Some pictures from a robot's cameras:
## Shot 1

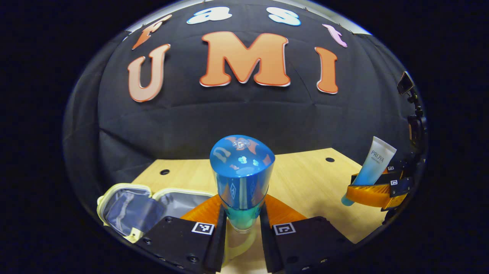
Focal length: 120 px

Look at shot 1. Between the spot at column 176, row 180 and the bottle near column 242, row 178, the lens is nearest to the bottle near column 242, row 178.
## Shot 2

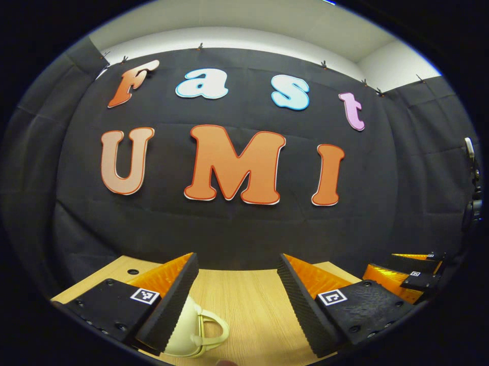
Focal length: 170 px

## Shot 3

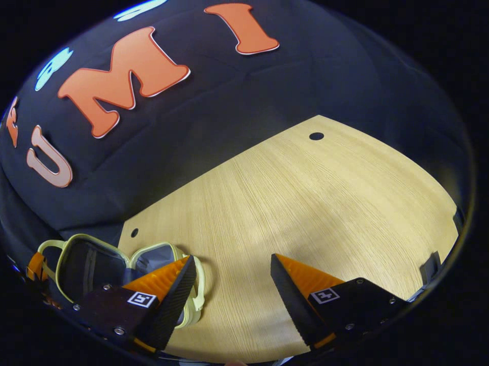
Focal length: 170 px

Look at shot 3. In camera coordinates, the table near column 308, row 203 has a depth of 34 cm.
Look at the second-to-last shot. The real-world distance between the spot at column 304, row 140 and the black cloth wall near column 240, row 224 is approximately 49 cm.
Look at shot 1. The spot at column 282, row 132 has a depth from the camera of 59 cm.
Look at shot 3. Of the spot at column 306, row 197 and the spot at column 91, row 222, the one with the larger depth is the spot at column 91, row 222.
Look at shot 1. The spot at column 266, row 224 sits 7 cm from the camera.
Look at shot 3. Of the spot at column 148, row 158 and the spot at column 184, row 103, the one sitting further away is the spot at column 148, row 158.
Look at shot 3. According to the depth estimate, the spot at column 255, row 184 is 46 cm from the camera.
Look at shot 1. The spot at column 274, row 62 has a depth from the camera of 42 cm.
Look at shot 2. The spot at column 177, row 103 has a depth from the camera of 58 cm.
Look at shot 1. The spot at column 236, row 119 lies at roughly 54 cm from the camera.
